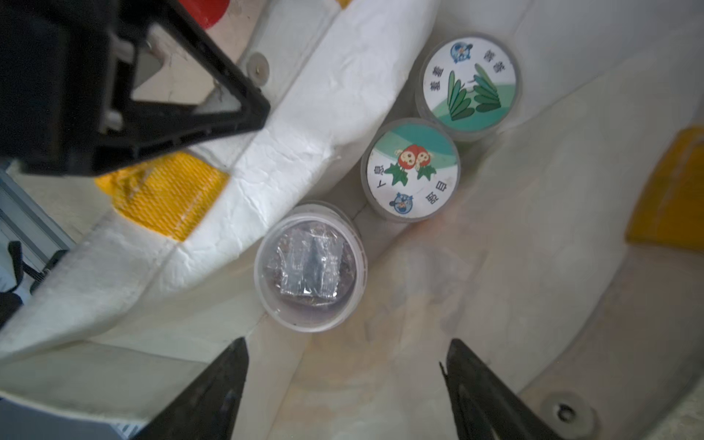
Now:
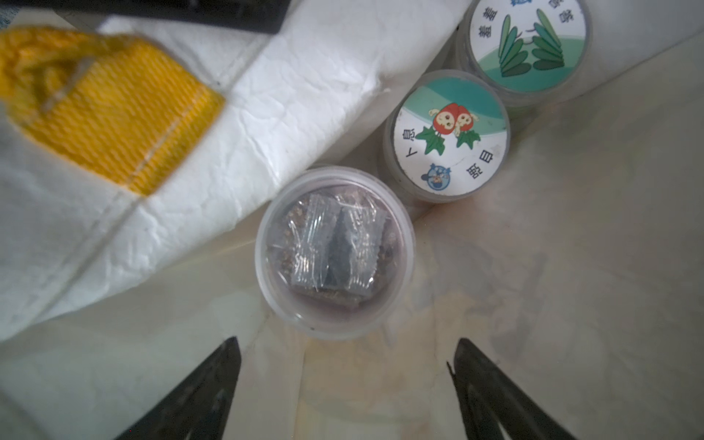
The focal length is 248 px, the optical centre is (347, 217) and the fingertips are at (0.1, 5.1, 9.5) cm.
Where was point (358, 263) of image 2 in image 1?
[326, 277]
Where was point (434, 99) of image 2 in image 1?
[399, 141]
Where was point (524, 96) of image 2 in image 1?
[472, 133]
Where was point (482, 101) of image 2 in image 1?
[436, 142]
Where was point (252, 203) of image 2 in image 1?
[249, 240]
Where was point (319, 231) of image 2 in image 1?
[299, 255]
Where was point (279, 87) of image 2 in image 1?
[265, 161]
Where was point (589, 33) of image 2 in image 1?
[518, 78]
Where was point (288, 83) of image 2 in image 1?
[270, 158]
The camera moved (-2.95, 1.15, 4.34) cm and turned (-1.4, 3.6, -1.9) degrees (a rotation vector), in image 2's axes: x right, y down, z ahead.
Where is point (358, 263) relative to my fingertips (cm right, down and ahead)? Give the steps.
Same point in image 1: (326, 277)
Lens distortion: small
Without the rotation = (326, 277) rotated by (1.4, -3.6, 1.9) degrees = (308, 270)
Disparity in x = 308 - 358 = -50 px
Pixels from centre = 308 - 347 = -39 px
Depth = (focal length * move right - pixels from centre * move ahead) / disparity = (248 * (-2.95) - (-39) * 4.34) / (-50) = (-731.6 - (-169.26)) / (-50) = -562.34 / (-50) = 11.2 cm
Right of the camera = (x - centre x) * depth / focal length = (358 - 347) * 11.2 / 248 = 0.5 cm
Down from the camera = (y - centre y) * depth / focal length = (263 - 217) * 11.2 / 248 = 2.1 cm
From the fingertips = (right, down, depth) - fingertips = (0.5, 2.1, 11.2) - (0.1, 5.1, 9.5) = (0.4, -3.0, 1.7) cm
Would the fingertips close on that exact spot? no
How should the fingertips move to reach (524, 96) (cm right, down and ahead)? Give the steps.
Same point in image 1: (472, 133)
Lens distortion: small
Without the rotation = (472, 133) rotated by (1.4, -3.6, 1.9) degrees = (457, 133)
Disparity in x = 457 - 524 = -67 px
Pixels from centre = 457 - 347 = 110 px
Depth = (focal length * move right - pixels from centre * move ahead) / disparity = (248 * (-2.95) - 110 * 4.34) / (-67) = (-731.6 - 477.4) / (-67) = -1209 / (-67) = 18.0 cm
Right of the camera: about 12.9 cm
Down from the camera: about -8.3 cm
From the fingertips = (right, down, depth) - fingertips = (12.9, -8.3, 18.0) - (0.1, 5.1, 9.5) = (12.8, -13.4, 8.5) cm
Would the fingertips close on that exact spot? no
